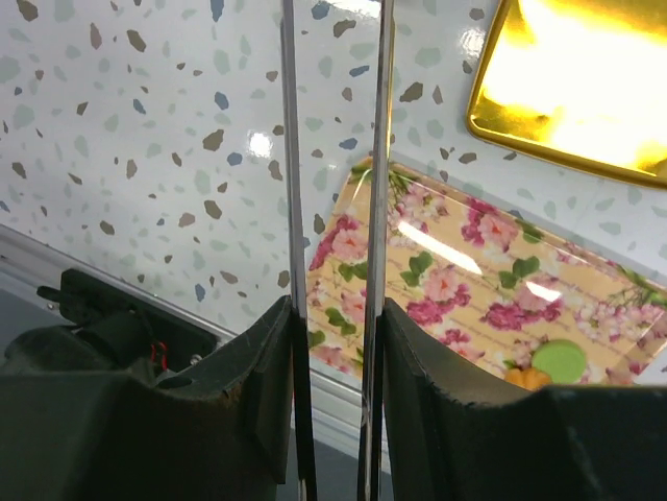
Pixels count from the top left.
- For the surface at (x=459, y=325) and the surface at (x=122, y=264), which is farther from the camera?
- the surface at (x=122, y=264)
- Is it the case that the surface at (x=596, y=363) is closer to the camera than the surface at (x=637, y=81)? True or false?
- false
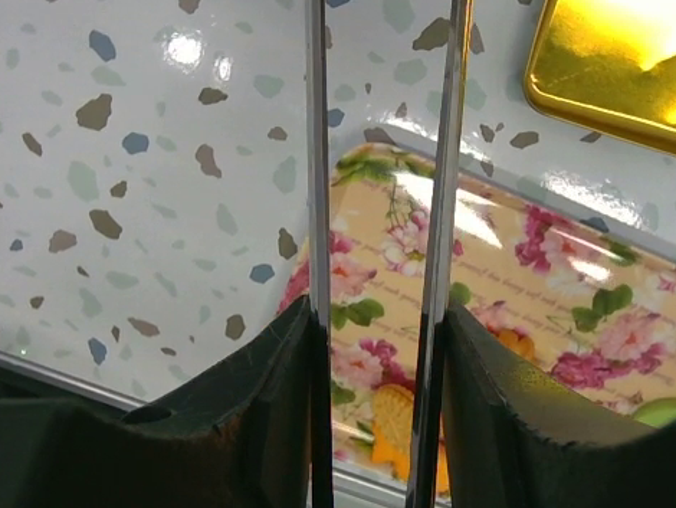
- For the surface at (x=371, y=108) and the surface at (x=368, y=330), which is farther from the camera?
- the surface at (x=368, y=330)
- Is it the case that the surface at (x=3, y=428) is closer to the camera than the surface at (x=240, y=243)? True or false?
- true
